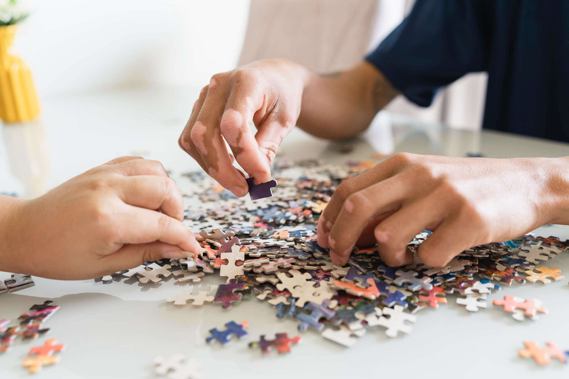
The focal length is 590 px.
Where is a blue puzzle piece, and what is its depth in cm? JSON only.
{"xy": [227, 333], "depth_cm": 27.8}
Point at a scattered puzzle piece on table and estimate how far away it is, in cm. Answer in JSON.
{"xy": [520, 305], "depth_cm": 29.1}
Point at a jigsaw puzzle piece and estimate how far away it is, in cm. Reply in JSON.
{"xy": [343, 335], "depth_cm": 27.4}
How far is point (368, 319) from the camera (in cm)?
28.1
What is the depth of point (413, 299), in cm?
29.4
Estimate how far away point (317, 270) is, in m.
0.315
